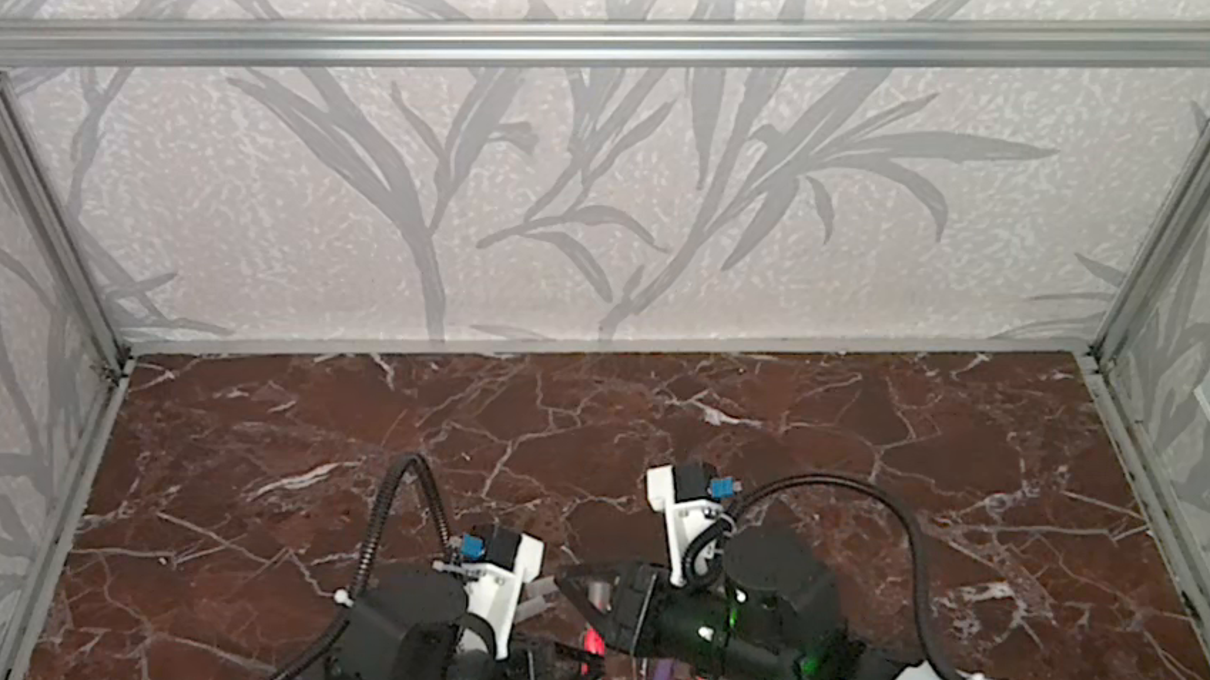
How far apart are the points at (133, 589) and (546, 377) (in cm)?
49.4
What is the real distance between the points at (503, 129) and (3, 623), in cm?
71.1
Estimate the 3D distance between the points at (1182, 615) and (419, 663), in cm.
79.5
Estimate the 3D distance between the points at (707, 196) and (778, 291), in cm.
16.8
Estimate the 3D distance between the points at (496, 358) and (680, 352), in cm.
21.7
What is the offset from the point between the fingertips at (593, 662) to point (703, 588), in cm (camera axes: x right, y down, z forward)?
7.8, -6.2, -4.4
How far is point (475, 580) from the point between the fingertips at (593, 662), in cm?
12.7
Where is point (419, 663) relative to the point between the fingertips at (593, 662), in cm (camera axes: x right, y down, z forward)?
-10.9, -3.4, -16.4
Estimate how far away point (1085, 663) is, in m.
0.982
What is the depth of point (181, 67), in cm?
100.8
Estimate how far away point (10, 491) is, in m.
1.080
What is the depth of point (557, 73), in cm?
101.3
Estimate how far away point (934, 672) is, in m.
0.630
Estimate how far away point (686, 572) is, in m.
0.748
